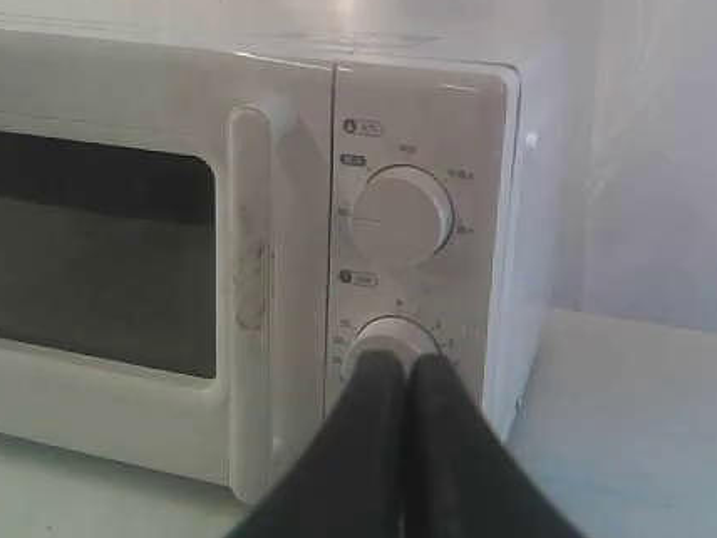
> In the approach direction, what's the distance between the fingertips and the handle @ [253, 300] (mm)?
Roughly 241 mm ahead of the tips.
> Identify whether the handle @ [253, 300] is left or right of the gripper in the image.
It's left for the handle @ [253, 300].
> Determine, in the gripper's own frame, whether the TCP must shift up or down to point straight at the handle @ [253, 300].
You'd move down.
